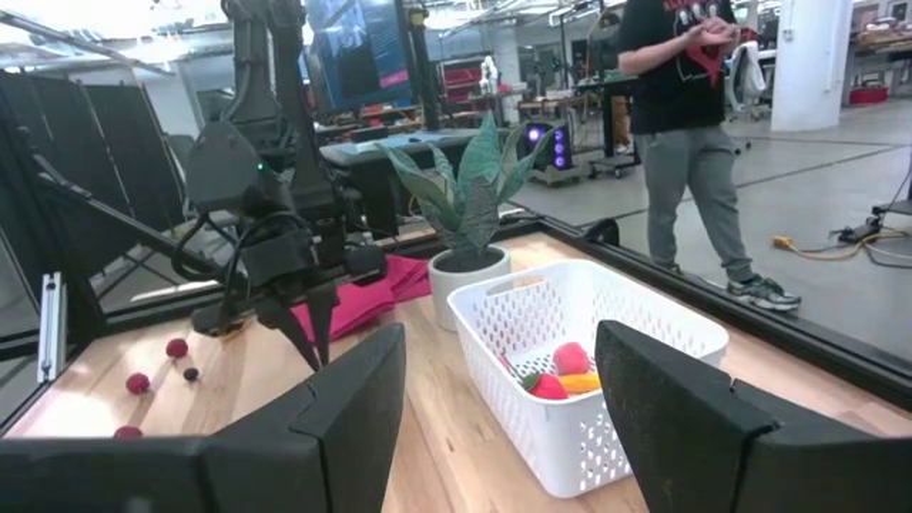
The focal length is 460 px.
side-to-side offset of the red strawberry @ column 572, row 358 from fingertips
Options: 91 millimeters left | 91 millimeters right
91 millimeters right
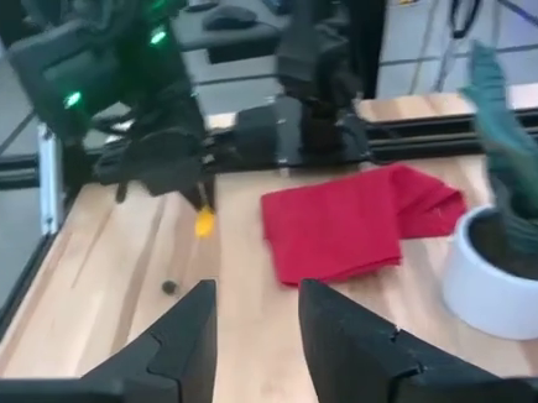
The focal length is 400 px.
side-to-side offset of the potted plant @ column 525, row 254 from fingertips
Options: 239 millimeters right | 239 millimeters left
239 millimeters right
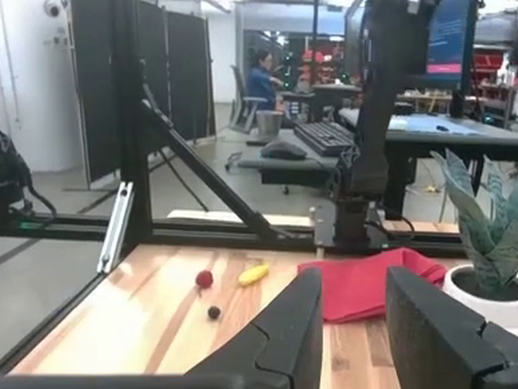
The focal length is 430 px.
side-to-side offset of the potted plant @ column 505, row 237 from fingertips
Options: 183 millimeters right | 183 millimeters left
183 millimeters right
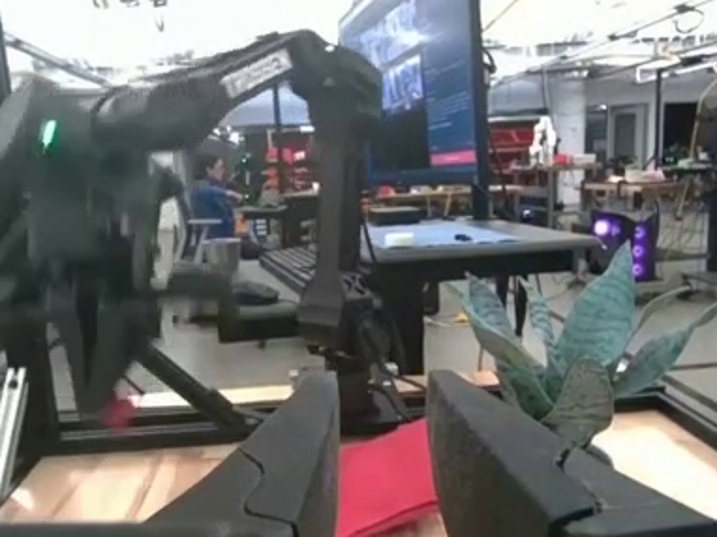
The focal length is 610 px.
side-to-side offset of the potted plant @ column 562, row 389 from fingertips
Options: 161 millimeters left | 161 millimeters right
161 millimeters right
